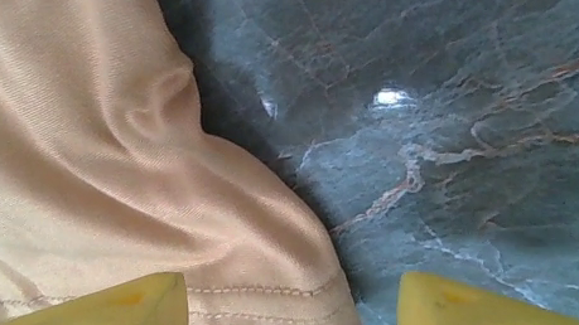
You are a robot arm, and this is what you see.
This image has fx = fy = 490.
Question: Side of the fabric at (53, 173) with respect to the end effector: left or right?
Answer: Left.

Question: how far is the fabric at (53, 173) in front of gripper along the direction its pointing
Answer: Approx. 0.032 metres.

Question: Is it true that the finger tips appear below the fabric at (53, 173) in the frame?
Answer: Yes.

